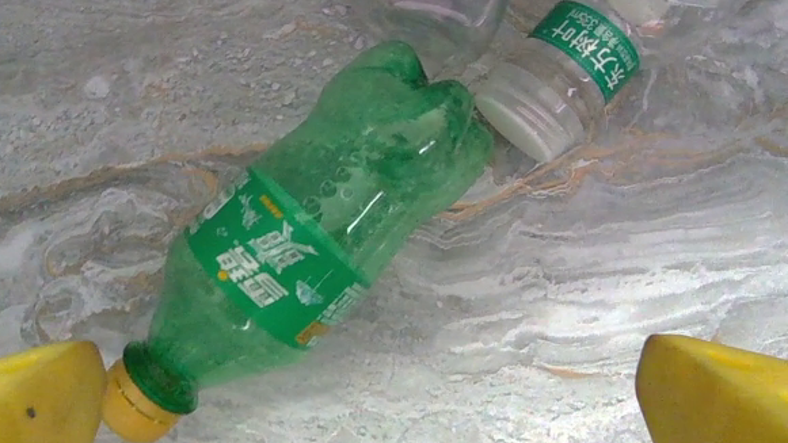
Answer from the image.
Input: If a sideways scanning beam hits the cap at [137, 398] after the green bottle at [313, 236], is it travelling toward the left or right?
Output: Left
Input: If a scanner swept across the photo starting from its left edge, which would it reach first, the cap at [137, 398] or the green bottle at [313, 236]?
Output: The cap
